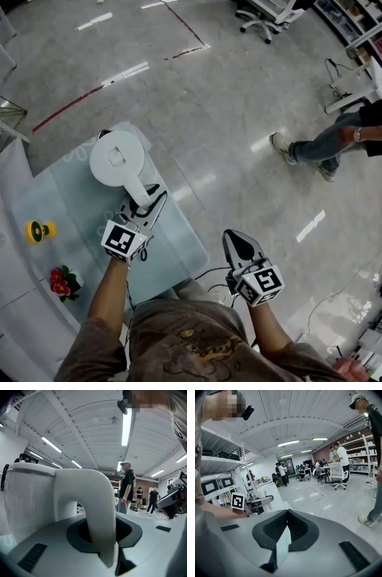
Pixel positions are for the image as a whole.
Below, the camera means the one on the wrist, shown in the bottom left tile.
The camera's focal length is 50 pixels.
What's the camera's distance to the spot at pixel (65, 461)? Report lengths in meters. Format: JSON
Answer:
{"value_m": 4.74}
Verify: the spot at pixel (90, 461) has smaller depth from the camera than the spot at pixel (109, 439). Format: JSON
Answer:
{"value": false}
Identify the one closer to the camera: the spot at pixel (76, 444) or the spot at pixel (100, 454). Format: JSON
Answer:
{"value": "spot at pixel (76, 444)"}
